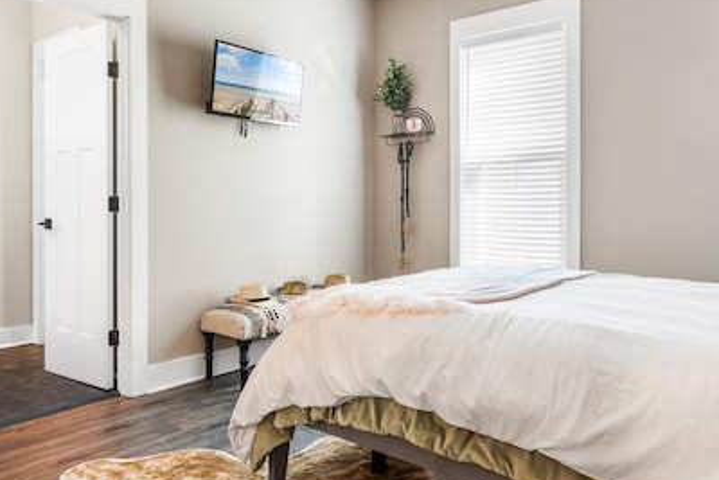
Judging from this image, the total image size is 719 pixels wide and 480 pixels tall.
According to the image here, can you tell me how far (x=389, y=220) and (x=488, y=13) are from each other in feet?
6.01

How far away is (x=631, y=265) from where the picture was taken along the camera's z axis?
365 cm

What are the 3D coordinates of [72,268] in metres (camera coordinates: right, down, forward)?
(-1.84, 0.18, 3.88)

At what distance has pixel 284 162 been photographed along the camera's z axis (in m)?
4.25

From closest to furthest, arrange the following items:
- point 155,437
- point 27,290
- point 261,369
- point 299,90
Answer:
point 261,369 → point 155,437 → point 299,90 → point 27,290

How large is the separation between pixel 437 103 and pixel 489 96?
443 millimetres

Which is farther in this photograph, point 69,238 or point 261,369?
point 69,238

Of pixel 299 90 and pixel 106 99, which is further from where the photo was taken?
pixel 299 90

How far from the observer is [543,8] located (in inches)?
153

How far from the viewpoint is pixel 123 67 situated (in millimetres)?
3394

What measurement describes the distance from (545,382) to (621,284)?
3.80ft

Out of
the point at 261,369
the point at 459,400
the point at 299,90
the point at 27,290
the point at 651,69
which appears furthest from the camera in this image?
the point at 27,290

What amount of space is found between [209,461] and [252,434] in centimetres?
49

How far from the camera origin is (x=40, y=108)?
4.65 meters

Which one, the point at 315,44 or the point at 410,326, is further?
the point at 315,44

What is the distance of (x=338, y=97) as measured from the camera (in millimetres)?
4638

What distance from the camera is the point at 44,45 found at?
14.2 ft

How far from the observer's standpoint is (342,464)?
8.07ft

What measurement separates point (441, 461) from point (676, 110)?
2739 mm

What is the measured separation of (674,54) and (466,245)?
6.34 feet

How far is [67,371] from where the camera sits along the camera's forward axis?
153 inches

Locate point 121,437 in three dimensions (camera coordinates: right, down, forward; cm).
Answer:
(-111, 92, 287)

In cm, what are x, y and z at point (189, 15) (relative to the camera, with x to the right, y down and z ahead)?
(-107, -142, 363)
